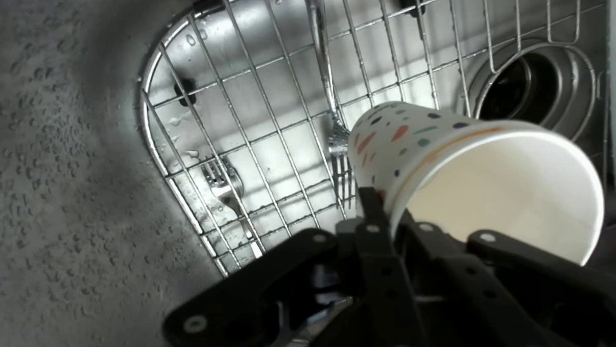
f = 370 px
From the lens, the cup at (405, 134) is about 16.8 centimetres away.
Out of pixel (34, 121) and pixel (152, 210), closest to the camera is pixel (34, 121).
Straight-line distance, pixel (152, 210) to the cup at (405, 134): 20.8 centimetres.
In this image, the depth of pixel (50, 336) is roughly 16.0 centimetres.
The range from the camera to pixel (451, 137) is 14.4 centimetres.
The range from the camera to pixel (559, 72) is 36.1 centimetres.
